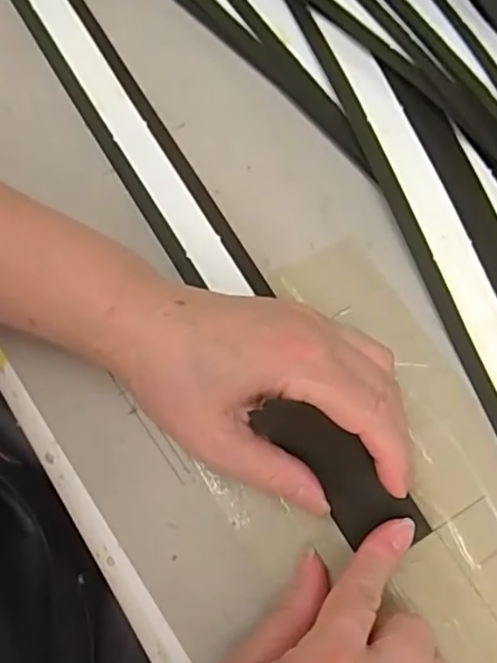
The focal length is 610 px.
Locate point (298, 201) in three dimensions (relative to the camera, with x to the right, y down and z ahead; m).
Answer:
(0.027, -0.068, 0.334)

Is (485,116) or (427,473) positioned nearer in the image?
(427,473)

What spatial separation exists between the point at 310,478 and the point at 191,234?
143 mm

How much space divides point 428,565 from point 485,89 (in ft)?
0.783

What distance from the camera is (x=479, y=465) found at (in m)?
0.280

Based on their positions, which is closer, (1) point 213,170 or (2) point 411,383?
(2) point 411,383

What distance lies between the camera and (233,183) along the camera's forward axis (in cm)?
34.1

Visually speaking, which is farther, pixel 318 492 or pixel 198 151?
pixel 198 151

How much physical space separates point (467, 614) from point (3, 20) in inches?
16.09

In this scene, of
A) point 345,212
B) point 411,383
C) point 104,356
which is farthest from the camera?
point 345,212

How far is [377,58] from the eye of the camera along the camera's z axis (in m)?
0.335

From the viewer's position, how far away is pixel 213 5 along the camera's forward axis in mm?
375

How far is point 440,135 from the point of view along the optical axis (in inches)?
12.57

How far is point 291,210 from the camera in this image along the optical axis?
333mm

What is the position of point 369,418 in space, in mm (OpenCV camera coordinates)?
(49, 35, 239)

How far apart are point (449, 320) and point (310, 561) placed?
134 mm

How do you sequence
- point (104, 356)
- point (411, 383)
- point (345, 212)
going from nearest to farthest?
point (104, 356), point (411, 383), point (345, 212)

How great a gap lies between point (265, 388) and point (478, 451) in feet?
0.381

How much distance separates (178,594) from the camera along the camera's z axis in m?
0.268

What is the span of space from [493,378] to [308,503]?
0.107m

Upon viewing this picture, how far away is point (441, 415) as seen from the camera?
0.290m

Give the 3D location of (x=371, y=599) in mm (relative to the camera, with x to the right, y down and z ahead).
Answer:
(50, 109, 235)

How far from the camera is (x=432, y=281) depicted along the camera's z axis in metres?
0.304
